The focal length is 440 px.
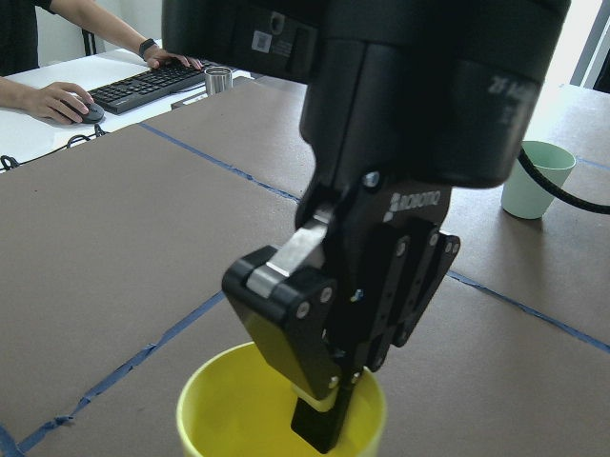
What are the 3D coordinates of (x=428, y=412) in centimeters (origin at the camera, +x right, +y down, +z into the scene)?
(10.0, 14.8, 36.2)

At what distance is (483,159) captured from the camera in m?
0.143

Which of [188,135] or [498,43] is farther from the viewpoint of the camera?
[188,135]

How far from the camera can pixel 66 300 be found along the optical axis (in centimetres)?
44.0

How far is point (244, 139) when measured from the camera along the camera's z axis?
0.732 metres

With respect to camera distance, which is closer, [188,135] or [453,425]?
[453,425]

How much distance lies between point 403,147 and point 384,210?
23mm

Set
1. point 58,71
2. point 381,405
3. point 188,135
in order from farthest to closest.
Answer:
point 58,71
point 188,135
point 381,405

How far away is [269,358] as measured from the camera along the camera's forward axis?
0.168 metres

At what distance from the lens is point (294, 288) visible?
0.139m

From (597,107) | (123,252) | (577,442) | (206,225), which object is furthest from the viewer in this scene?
(597,107)

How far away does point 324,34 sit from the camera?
0.153 meters

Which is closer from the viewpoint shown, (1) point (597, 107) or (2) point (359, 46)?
(2) point (359, 46)

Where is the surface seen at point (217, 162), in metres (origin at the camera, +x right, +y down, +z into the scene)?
(-0.132, -0.104, 0.669)

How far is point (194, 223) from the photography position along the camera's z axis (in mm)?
549

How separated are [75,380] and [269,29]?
0.337 metres

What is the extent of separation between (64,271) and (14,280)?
0.155 ft

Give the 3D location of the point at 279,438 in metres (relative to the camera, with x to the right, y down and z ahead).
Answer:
(-0.013, 0.107, 0.227)

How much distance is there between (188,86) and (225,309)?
0.859m

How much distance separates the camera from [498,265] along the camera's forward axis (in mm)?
509

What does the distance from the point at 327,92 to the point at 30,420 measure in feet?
1.144

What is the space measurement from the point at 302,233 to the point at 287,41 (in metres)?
0.078

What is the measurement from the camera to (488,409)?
36.6cm
